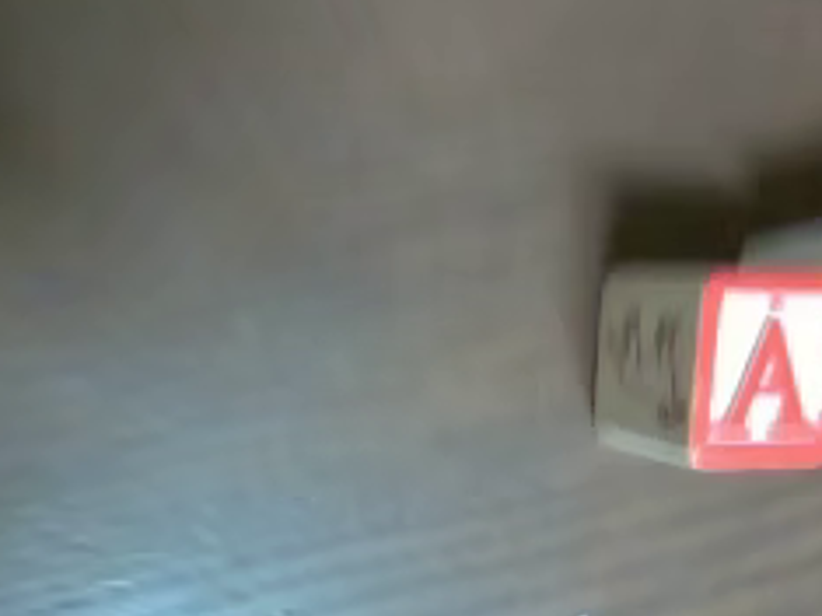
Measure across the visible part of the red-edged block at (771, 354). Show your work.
Actual size: about 3.2 cm
Edges: (771, 271), (771, 467)
Size in the image = 467 - 271 = 196 px
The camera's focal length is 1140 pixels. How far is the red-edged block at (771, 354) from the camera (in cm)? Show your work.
Depth = focal length * actual size / size in the image = 1140 * 3.2 / 196 = 18.6 cm
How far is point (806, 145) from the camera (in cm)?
21.2
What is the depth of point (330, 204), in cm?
18.6
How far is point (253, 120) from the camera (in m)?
0.18
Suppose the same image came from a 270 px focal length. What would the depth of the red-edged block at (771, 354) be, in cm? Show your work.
Depth = focal length * actual size / size in the image = 270 * 3.2 / 196 = 4.4 cm
